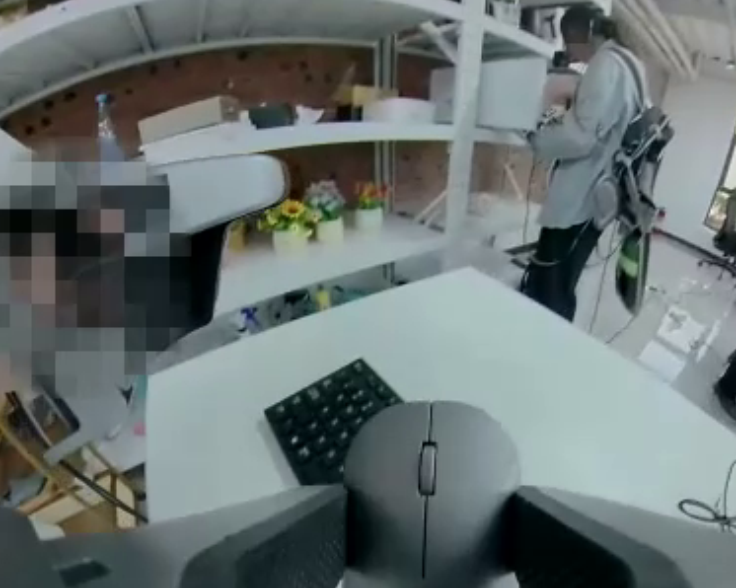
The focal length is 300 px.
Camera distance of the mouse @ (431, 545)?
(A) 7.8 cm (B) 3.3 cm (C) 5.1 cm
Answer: (A) 7.8 cm
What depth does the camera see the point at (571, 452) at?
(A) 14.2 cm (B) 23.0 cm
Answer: (B) 23.0 cm
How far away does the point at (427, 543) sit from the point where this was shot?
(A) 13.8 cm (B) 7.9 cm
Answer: (B) 7.9 cm
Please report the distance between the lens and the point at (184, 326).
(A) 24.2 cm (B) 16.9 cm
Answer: (B) 16.9 cm
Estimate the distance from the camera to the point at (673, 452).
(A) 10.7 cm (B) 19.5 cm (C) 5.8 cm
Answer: (B) 19.5 cm
